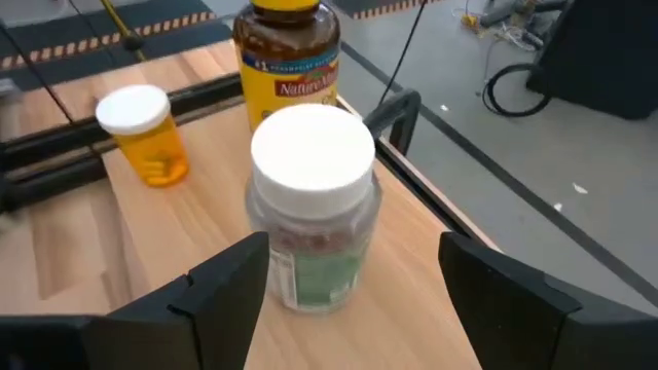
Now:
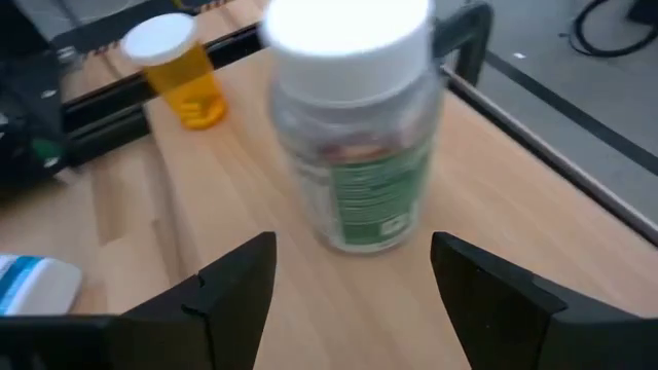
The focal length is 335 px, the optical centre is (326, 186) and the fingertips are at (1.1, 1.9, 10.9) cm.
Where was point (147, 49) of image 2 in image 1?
[118, 120]
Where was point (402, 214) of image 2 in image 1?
[347, 284]
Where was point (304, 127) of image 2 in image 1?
[275, 223]
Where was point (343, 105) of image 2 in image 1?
[308, 216]
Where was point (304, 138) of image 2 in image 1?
[274, 232]
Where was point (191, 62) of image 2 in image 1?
[159, 130]
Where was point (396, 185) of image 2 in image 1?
[344, 267]
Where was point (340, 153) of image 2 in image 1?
[302, 247]
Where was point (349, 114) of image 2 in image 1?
[312, 223]
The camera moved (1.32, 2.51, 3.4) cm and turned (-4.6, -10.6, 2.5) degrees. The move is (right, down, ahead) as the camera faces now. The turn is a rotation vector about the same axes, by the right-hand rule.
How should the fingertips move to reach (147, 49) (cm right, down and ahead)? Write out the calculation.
Match in image 1: (118, 120)
Lens distortion: small
Without the rotation = (118, 120) rotated by (4.6, 10.6, -2.5) degrees = (190, 106)
Shift in y = 106 - 49 = 57 px
Pixels from centre = 106 - 186 = -80 px
Depth = (focal length * move down - pixels from centre * move ahead) / shift = (335 * 2.51 - (-80) * 3.4) / 57 = (840.85 - (-272)) / 57 = 1112.85 / 57 = 19.5 cm
Right of the camera = (x - centre x) * depth / focal length = (147 - 326) * 19.5 / 335 = -10.4 cm
Down from the camera = (y - centre y) * depth / focal length = (49 - 186) * 19.5 / 335 = -8.0 cm
Offset = (right, down, depth) - fingertips = (-10.4, -8.0, 19.5) - (1.1, 1.9, 10.9) = (-11.5, -9.9, 8.6) cm
Between the fingers? no
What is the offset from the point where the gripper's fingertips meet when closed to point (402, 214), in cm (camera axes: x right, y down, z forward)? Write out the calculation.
Match in image 1: (347, 284)
Lens distortion: small
Without the rotation = (347, 284) rotated by (4.6, 10.6, -2.5) degrees = (413, 255)
Shift in y = 255 - 214 = 41 px
Pixels from centre = 255 - 186 = 69 px
Depth = (focal length * move down - pixels from centre * move ahead) / shift = (335 * 2.51 - 69 * 3.4) / 41 = (840.85 - 234.6) / 41 = 606.25 / 41 = 14.8 cm
Right of the camera = (x - centre x) * depth / focal length = (402 - 326) * 14.8 / 335 = 3.4 cm
Down from the camera = (y - centre y) * depth / focal length = (214 - 186) * 14.8 / 335 = 1.2 cm
Offset = (right, down, depth) - fingertips = (3.4, 1.2, 14.8) - (1.1, 1.9, 10.9) = (2.3, -0.7, 3.9) cm
Between the fingers? no
